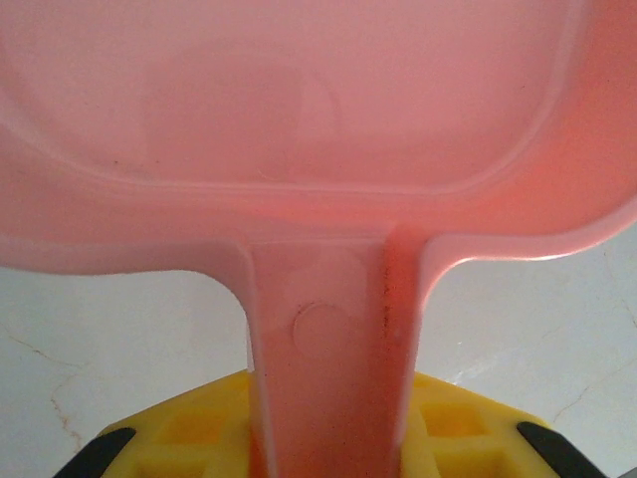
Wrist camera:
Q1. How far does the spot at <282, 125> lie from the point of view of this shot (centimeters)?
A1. 8.1 cm.

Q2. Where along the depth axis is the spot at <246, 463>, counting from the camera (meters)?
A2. 0.062 m from the camera.

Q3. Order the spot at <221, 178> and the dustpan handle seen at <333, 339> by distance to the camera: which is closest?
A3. The nearer one is the dustpan handle seen at <333, 339>.

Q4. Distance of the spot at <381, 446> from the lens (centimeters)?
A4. The camera is 6.4 cm from the spot at <381, 446>.

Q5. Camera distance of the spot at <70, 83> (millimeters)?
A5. Roughly 74 mm.

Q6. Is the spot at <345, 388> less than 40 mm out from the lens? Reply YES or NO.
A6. NO

